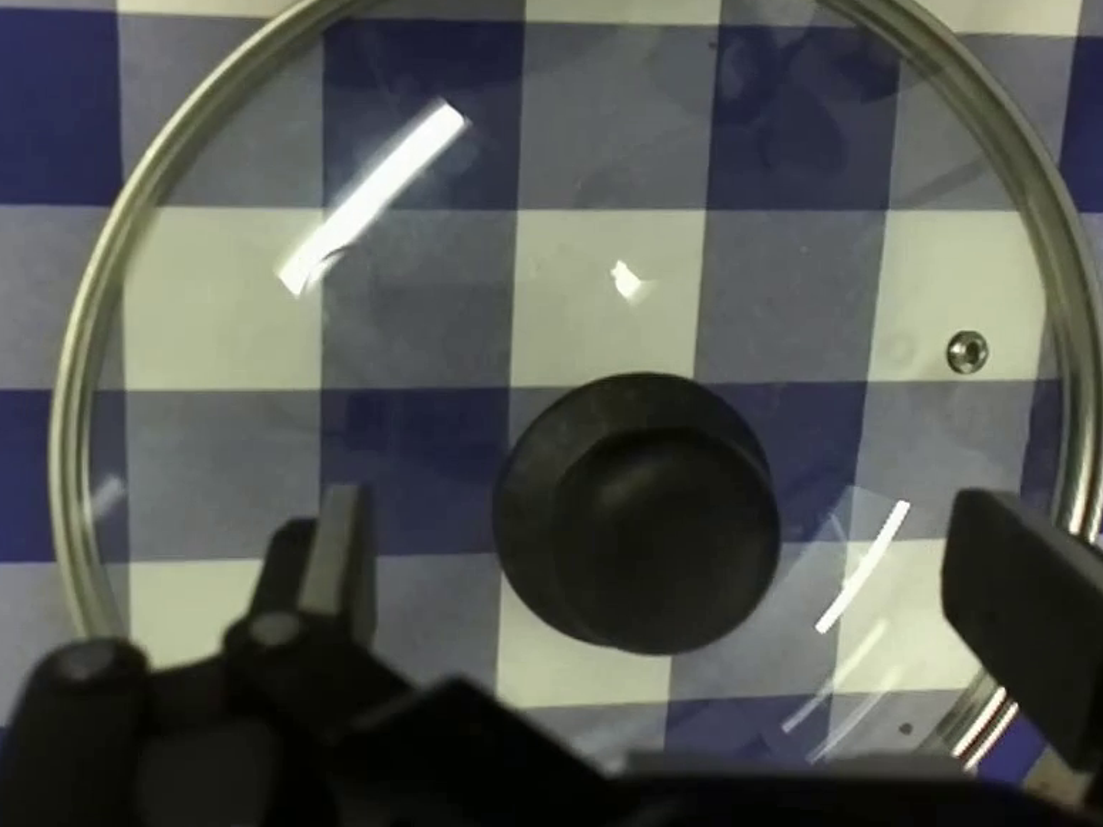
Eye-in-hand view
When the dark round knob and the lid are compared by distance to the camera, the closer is the dark round knob.
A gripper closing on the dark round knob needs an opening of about 0.06 metres.
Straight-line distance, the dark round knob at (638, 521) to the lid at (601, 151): 0.09 metres.
